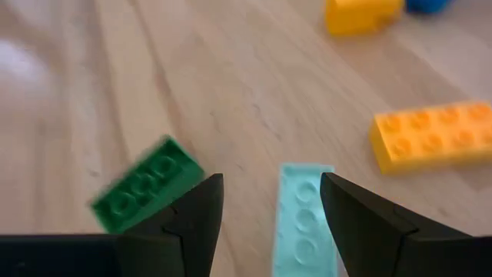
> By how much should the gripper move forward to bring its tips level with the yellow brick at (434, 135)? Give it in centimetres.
3.7 centimetres
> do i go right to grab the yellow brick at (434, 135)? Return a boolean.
true
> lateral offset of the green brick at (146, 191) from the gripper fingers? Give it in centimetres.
left 7.2 centimetres
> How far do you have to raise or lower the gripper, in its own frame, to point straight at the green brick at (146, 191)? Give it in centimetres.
down 2.7 centimetres
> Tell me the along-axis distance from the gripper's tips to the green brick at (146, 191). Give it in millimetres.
34 millimetres
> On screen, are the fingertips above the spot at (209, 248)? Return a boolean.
true
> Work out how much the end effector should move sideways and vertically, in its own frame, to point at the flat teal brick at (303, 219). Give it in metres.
right 0.021 metres / down 0.034 metres
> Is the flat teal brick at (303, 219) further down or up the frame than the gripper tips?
down
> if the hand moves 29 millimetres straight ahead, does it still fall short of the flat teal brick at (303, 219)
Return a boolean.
false
